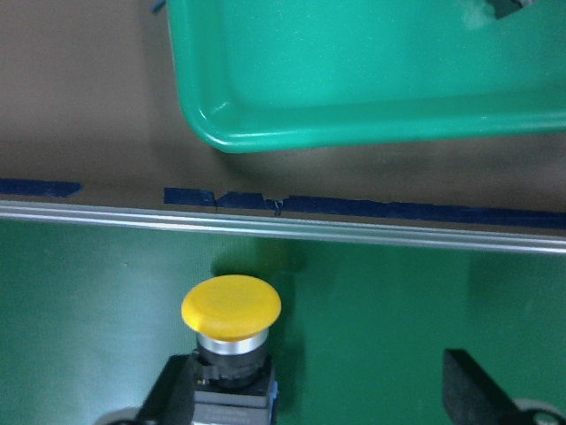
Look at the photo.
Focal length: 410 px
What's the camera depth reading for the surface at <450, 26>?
Roughly 212 mm.
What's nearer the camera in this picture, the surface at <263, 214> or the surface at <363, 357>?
The surface at <363, 357>.
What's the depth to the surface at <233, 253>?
Close to 181 mm.
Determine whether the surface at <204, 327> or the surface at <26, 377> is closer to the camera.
Should be the surface at <204, 327>.
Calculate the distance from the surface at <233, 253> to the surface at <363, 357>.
The distance is about 76 mm.
